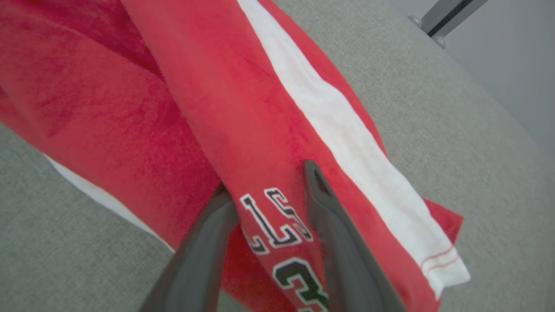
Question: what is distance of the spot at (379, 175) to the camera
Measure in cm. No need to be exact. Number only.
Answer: 13

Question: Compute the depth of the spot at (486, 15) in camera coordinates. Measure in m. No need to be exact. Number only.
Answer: 0.38

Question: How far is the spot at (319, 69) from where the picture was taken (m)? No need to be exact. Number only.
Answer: 0.15

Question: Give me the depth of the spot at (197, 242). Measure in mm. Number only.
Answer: 66

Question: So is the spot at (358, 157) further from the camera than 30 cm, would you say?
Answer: no

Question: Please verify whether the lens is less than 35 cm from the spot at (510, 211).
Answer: yes

